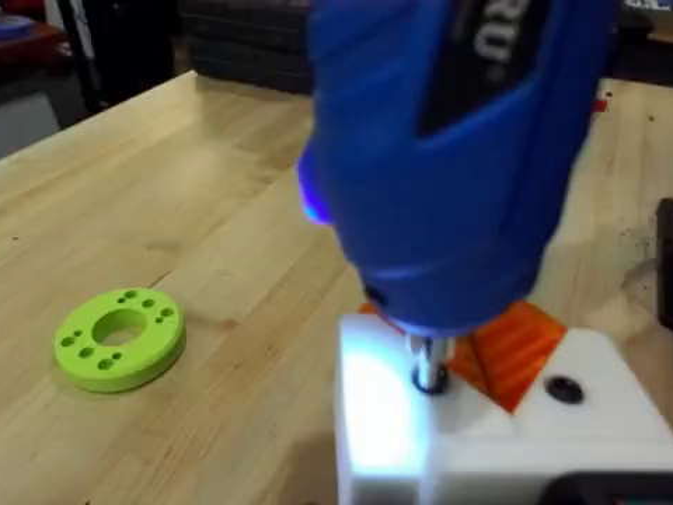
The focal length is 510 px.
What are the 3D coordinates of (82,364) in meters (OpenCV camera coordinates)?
(-0.171, 0.075, 0.337)

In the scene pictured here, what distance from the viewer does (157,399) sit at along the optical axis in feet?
1.115

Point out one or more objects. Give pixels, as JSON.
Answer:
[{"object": "white holder", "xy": [488, 435]}]

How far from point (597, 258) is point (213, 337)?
0.349 m

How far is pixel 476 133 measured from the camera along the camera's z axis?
0.241 feet

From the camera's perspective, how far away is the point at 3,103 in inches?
55.32

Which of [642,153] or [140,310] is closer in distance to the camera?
[140,310]

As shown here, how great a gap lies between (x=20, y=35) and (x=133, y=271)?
1.306 meters

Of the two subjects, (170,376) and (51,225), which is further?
(51,225)

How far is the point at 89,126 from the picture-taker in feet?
2.221

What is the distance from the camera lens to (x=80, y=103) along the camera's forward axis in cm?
261.9

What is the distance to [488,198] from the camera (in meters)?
0.078

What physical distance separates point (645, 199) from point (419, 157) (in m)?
0.579

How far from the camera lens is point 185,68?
8.299 feet

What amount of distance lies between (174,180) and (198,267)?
16.4 cm

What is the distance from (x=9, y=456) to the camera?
0.994 feet

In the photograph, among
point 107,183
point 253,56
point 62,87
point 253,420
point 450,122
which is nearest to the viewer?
point 450,122

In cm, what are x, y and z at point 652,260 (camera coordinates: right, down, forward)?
(28.7, 0.7, 47.5)
